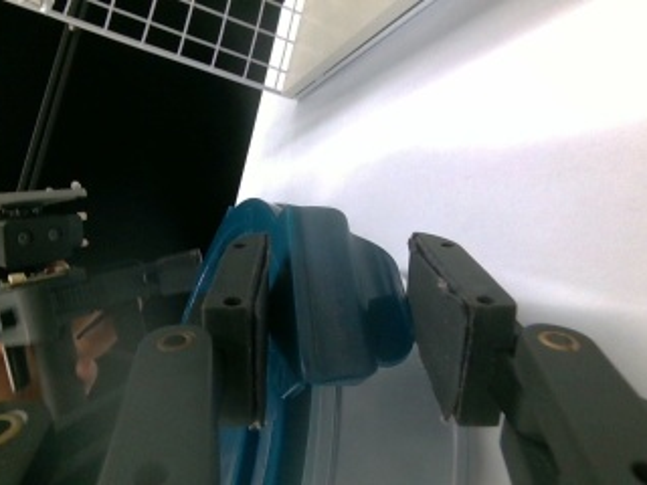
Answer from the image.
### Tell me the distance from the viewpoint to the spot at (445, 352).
82 millimetres

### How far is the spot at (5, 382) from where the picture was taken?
266 millimetres

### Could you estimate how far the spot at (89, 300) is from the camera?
264 millimetres

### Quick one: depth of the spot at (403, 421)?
155 millimetres

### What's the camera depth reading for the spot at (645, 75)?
107 millimetres

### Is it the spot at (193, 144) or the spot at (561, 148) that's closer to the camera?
the spot at (561, 148)

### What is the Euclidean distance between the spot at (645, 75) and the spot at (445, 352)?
84 millimetres

